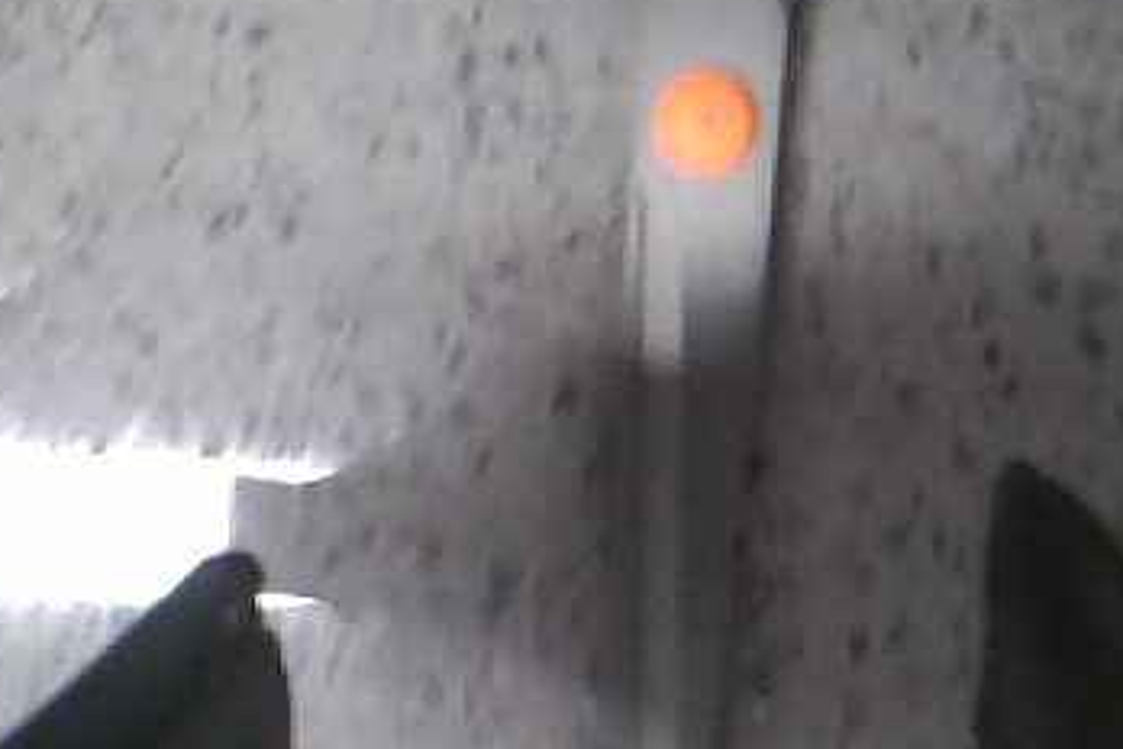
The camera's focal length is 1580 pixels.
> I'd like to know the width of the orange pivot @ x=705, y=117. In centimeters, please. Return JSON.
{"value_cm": 1.1}
